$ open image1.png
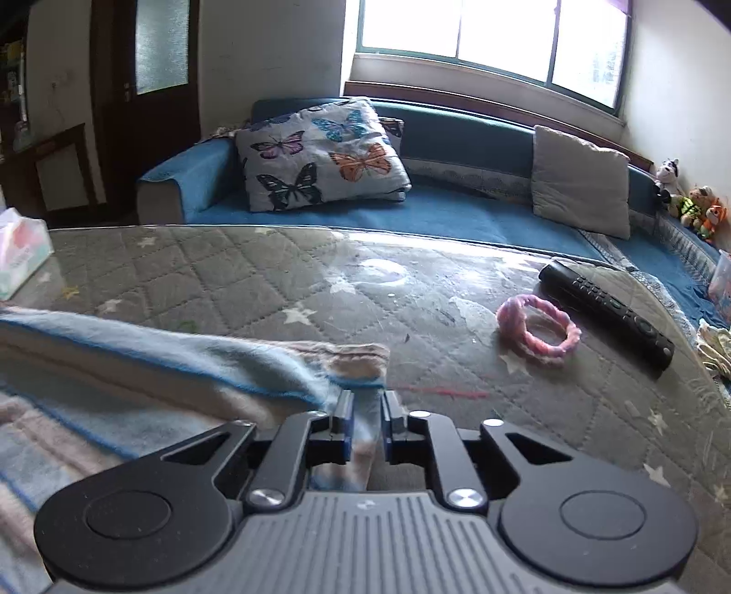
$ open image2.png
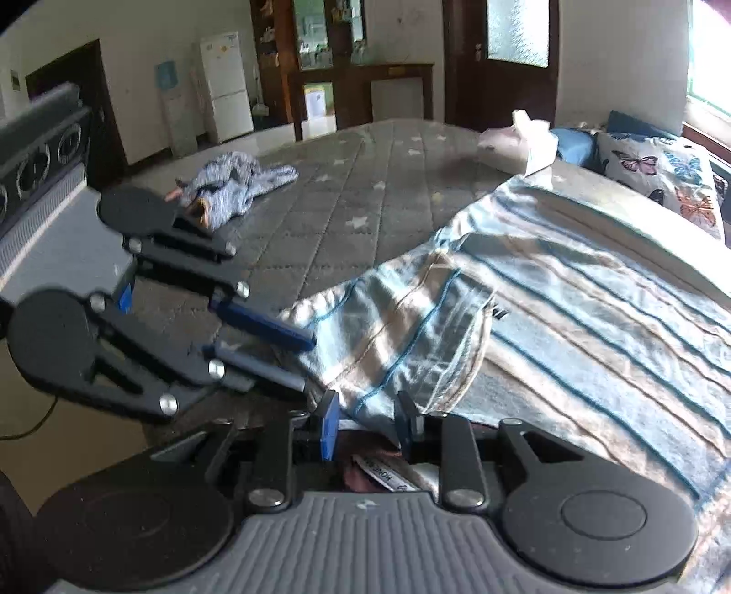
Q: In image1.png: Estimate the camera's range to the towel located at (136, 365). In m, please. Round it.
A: Around 0.2 m
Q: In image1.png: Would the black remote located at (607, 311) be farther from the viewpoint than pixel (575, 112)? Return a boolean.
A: False
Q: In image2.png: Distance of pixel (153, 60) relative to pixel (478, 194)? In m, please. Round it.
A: Around 4.6 m
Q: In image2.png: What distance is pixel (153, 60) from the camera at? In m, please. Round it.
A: Around 2.6 m
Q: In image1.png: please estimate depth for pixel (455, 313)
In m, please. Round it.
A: Around 0.3 m
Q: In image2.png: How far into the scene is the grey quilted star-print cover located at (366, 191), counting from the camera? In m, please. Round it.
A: Around 0.4 m
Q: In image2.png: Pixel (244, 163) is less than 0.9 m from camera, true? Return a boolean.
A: True
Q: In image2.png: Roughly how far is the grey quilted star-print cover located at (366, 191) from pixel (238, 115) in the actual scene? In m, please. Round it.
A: Around 4.1 m
